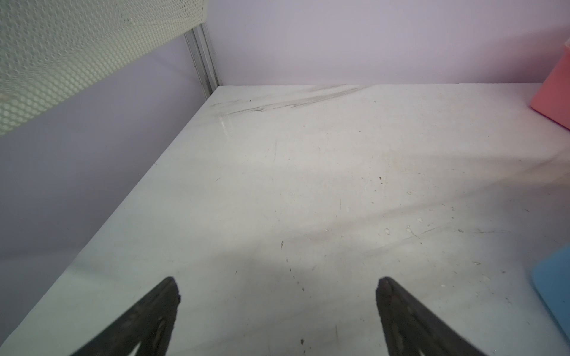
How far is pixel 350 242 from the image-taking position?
7.10 inches

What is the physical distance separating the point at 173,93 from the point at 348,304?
0.450 meters

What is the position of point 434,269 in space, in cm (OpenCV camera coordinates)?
(12.3, 7.1, 16.0)

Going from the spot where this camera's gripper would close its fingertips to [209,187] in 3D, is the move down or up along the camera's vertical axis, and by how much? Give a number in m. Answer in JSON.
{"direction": "up", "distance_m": 0.036}

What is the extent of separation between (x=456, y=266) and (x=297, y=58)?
1.307 feet

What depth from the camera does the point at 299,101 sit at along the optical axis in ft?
1.219

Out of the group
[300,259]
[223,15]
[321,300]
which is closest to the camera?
[321,300]

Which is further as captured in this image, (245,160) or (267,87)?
(267,87)

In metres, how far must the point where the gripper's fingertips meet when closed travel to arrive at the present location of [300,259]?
0.084

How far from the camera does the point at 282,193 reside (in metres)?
0.226

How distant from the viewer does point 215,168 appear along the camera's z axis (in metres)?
0.266

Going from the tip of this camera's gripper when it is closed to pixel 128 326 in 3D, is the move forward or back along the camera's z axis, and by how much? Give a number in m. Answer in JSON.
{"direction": "back", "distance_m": 0.029}

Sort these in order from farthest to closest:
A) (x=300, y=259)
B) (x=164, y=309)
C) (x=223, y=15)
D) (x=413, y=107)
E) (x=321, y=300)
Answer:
(x=223, y=15)
(x=413, y=107)
(x=300, y=259)
(x=321, y=300)
(x=164, y=309)

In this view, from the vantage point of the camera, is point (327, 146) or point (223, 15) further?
point (223, 15)

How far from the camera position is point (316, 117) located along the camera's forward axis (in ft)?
1.079

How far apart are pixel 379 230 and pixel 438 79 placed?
13.67 inches

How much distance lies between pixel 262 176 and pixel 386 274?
0.157 meters

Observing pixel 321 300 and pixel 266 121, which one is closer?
pixel 321 300

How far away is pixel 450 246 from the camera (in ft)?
0.557

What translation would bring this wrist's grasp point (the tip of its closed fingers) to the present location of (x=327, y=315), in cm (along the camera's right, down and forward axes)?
(3.4, 4.6, 5.1)

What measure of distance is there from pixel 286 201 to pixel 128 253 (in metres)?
0.164

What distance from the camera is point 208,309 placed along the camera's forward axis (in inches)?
6.19

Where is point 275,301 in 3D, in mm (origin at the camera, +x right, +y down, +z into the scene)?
(-5, 93, 156)

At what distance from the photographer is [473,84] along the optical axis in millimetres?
347

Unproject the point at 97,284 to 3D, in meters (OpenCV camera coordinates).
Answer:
(-0.166, 0.092, 0.179)

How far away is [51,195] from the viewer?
0.234 m

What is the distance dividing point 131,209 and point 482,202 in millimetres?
373
